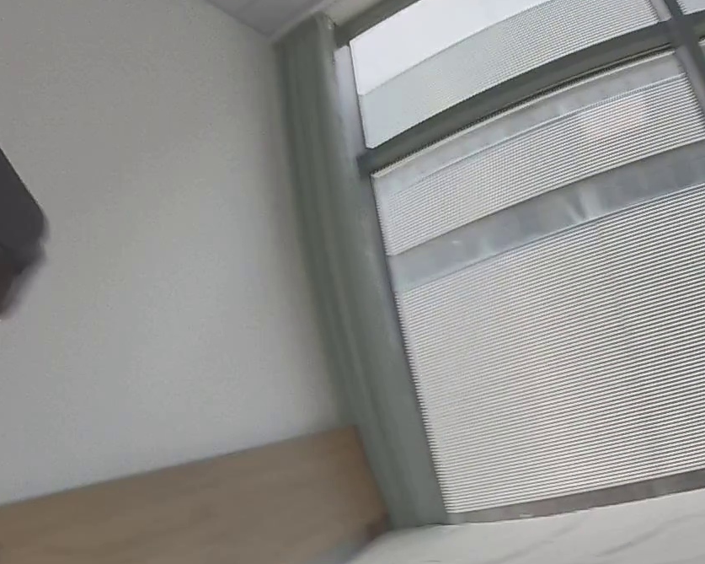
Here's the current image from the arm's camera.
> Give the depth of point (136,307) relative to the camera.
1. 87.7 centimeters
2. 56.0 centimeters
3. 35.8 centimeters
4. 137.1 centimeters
4
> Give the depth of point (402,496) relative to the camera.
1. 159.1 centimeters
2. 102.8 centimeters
1
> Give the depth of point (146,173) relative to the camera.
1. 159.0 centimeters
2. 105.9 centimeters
1
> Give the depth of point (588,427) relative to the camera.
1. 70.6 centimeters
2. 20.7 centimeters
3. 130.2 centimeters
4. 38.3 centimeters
3
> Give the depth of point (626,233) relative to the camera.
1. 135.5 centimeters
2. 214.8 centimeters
1
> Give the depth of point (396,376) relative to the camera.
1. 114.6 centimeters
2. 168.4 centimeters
2
